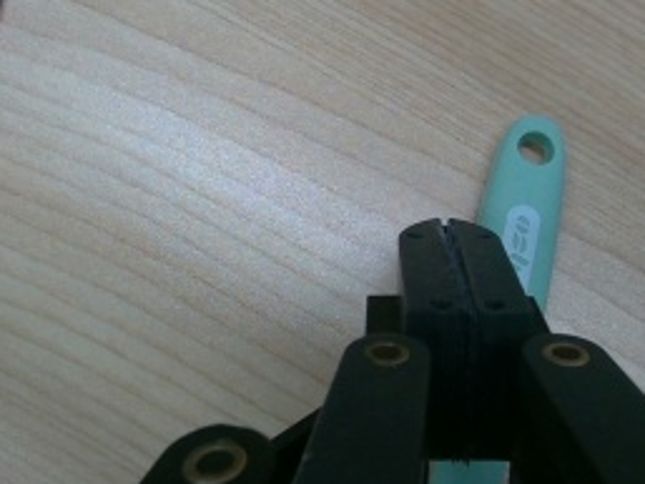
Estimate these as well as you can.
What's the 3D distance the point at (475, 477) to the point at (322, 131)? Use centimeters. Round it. About 8 cm.
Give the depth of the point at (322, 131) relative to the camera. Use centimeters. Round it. Around 12 cm.
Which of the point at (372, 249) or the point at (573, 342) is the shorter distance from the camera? Closer: the point at (573, 342)
